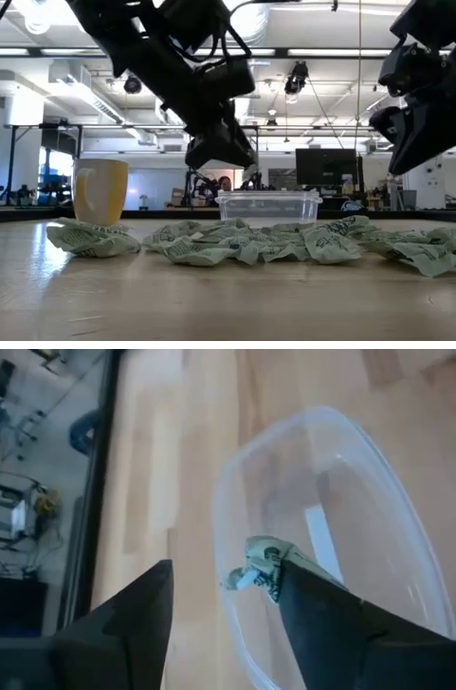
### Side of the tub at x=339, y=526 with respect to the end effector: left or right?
right

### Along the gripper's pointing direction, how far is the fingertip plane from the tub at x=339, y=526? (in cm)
7.2

